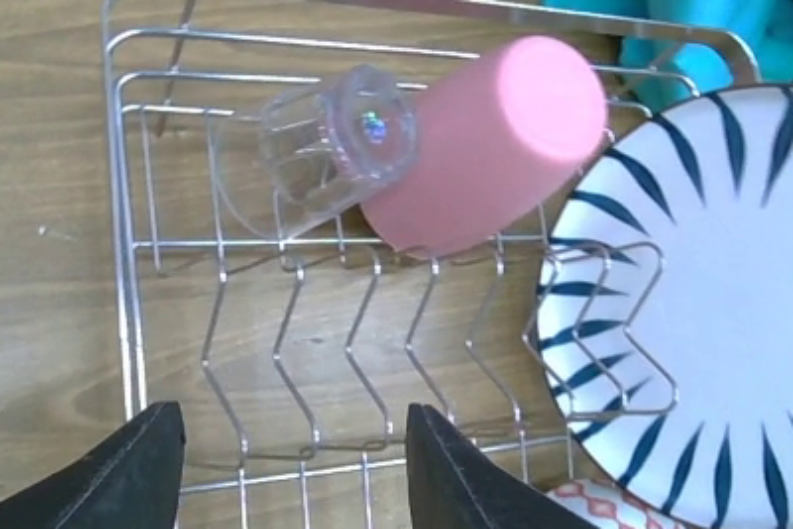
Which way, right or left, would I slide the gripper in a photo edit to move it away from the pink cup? left
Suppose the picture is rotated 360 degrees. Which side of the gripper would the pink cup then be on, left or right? right
